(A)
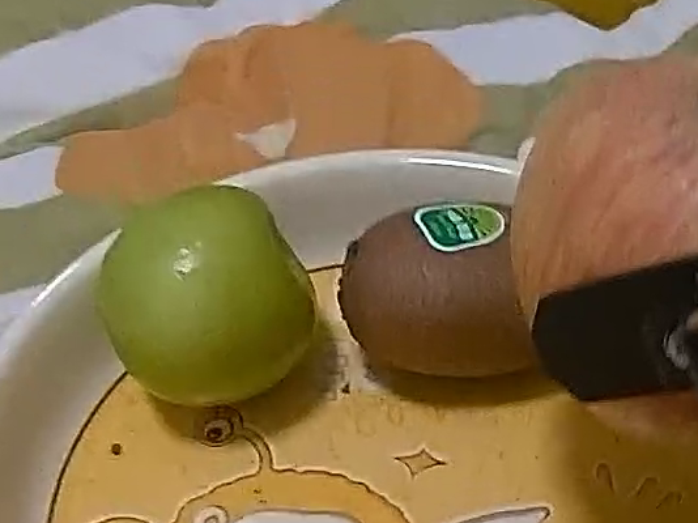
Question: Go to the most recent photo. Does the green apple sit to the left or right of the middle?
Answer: left

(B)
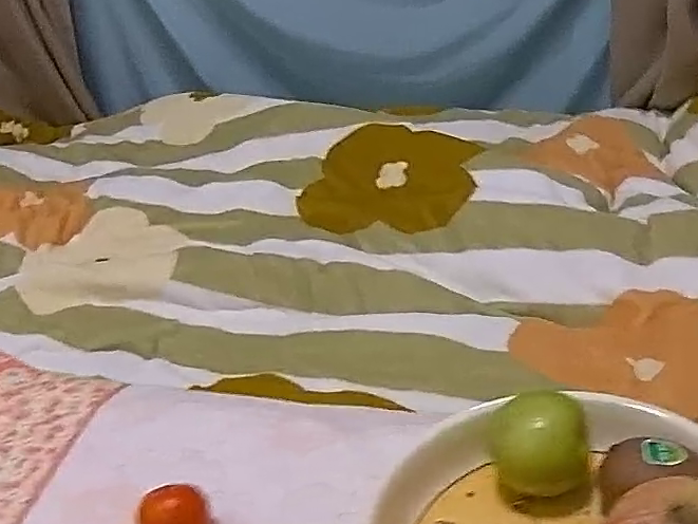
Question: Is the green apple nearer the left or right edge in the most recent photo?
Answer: right

